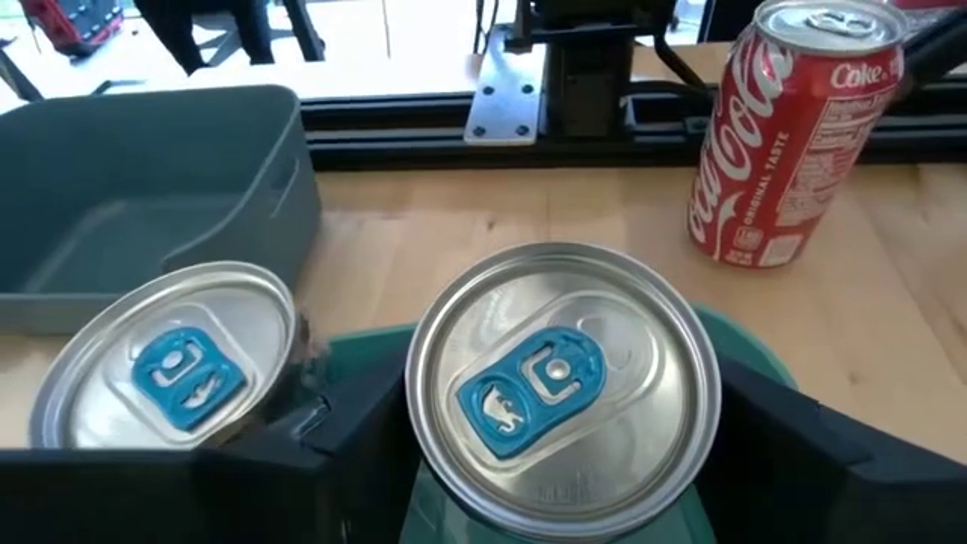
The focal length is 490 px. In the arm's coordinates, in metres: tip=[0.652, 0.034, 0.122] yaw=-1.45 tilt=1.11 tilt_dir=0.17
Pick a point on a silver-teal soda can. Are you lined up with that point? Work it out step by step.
Silver-teal soda can: pixel (559, 384)
Spot straight below the gripper: (533, 362)
Offset right in the picture ≈ 0.004 m
Offset up in the picture ≈ -0.020 m
Picture right, in the arm's axes = (cos(yaw), sin(yaw)) = (cos(-1.45), sin(-1.45)) = (0.121, -0.993)
Picture up, in the arm's axes = (-sin(yaw), cos(yaw)) = (0.993, 0.121)
Move = offset right × picture right + offset up × picture up = 0.004 × (0.121, -0.993) + (-0.020) × (0.993, 0.121) = (-0.019, -0.006) m
Goal = tip + move = (0.652, 0.034) + (-0.019, -0.006) = (0.633, 0.028) m
Length of the move = √((-0.019)² + (-0.006)²) = 0.01992 m
Lined up (within 0.02 m)? 0.01992 < 0.02, so yes
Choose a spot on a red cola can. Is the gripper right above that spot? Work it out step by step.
Red cola can: pixel (786, 127)
Spot straight below the gripper: (533, 362)
Offset right in the picture ≈ 0.111 m
Offset up in the picture ≈ 0.121 m
Picture right, in the arm's axes = (cos(yaw), sin(yaw)) = (cos(-1.45), sin(-1.45)) = (0.121, -0.993)
Picture up, in the arm's axes = (-sin(yaw), cos(yaw)) = (0.993, 0.121)
Move = offset right × picture right + offset up × picture up = 0.111 × (0.121, -0.993) + 0.121 × (0.993, 0.121) = (0.134, -0.096) m
Goal = tip + move = (0.652, 0.034) + (0.134, -0.096) = (0.786, -0.062) m
Length of the move = √(0.134² + (-0.096)²) = 0.165 m
Lined up (within 0.02 m)? 0.165 ≥ 0.02, so no
